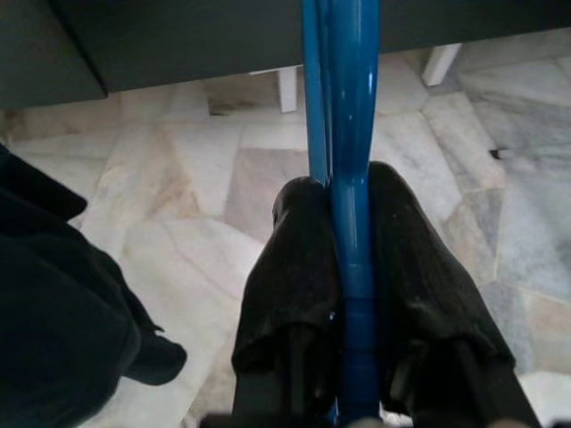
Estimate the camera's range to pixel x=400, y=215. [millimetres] Somewhere near 68mm.
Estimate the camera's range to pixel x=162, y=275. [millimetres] Somewhere near 743mm.
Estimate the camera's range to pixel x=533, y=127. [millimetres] Somewhere near 908mm.
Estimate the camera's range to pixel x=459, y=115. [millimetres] Somewhere near 926mm.
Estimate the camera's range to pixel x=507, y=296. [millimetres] Somewhere near 722mm.
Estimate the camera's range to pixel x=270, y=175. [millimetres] Somewhere near 849mm.
